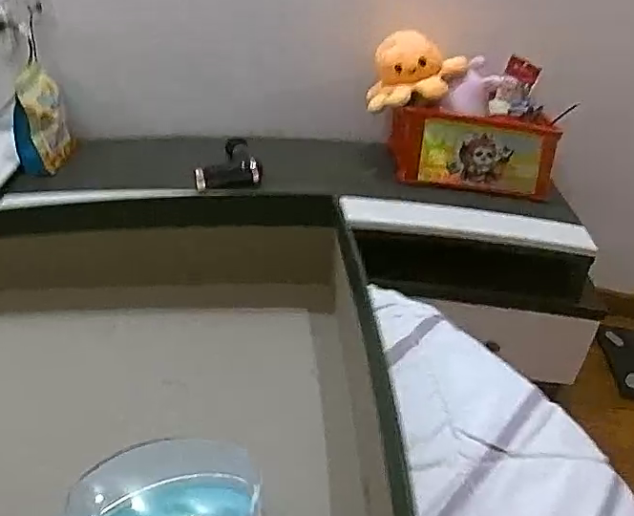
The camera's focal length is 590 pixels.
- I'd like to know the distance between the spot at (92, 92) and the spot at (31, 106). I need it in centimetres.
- 19.5cm
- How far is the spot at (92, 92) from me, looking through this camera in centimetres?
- 126.2cm
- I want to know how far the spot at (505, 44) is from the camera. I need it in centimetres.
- 122.6cm
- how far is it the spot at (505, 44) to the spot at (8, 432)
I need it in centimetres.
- 128.7cm
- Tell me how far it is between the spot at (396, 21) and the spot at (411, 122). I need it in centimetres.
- 27.1cm
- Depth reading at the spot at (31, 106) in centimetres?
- 109.1cm
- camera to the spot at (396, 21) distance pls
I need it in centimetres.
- 120.5cm
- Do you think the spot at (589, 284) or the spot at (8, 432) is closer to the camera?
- The spot at (8, 432)
